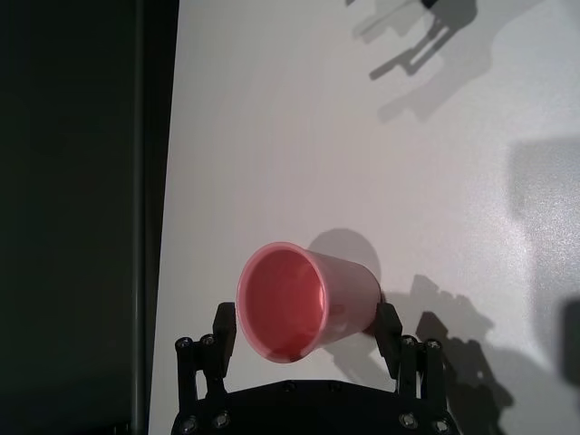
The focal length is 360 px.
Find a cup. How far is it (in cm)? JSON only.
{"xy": [303, 299], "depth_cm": 24.4}
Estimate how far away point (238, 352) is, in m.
0.32
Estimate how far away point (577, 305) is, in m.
0.18
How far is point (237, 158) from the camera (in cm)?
36.6
